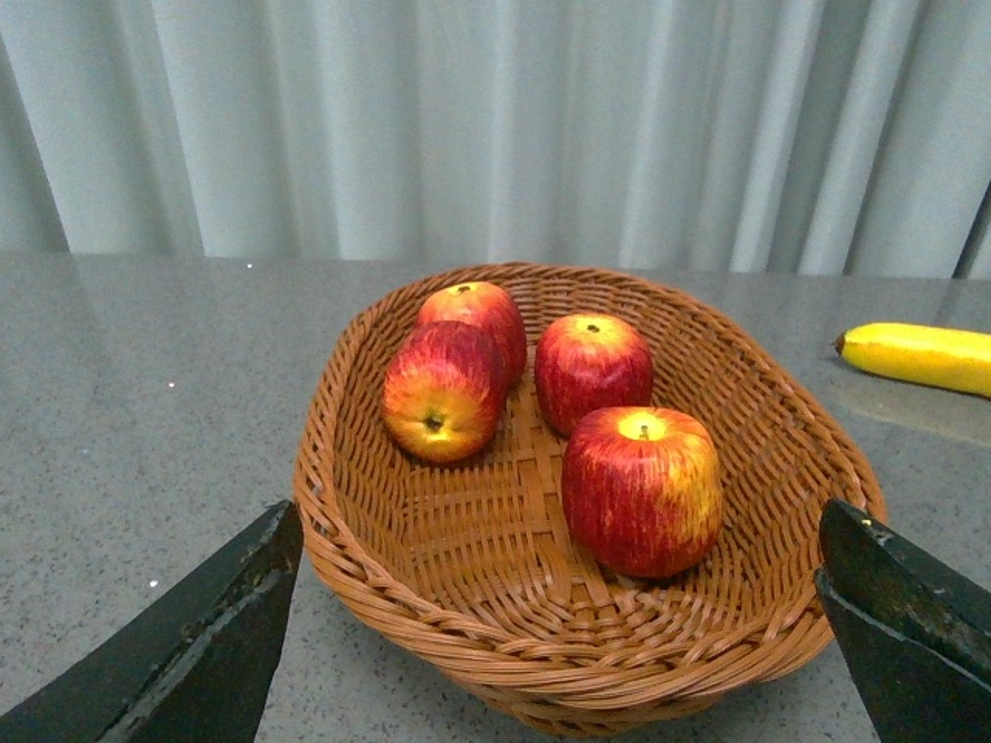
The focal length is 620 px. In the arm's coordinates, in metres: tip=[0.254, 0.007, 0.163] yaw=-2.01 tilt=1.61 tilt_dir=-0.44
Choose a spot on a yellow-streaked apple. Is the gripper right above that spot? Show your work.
Yellow-streaked apple: at (641, 491)
Where the gripper would land: below the picture
Offset right in the picture ~ 0.050 m
Offset up in the picture ~ 0.108 m
Picture right, in the arm's axes = (cos(yaw), sin(yaw)) = (cos(-2.01), sin(-2.01)) = (-0.425, -0.905)
Picture up, in the arm's axes = (-sin(yaw), cos(yaw)) = (0.905, -0.425)
Move = offset right * picture right + offset up * picture up = 0.050 * (-0.425, -0.905) + 0.108 * (0.905, -0.425) = (0.076, -0.091) m
Goal = tip + move = (0.254, 0.007) + (0.076, -0.091) = (0.330, -0.084) m
Distance to move = sqrt(0.076**2 + (-0.091)**2) = 0.119 m
Lined up (within 0.02 m)? 0.119 >= 0.02, so no
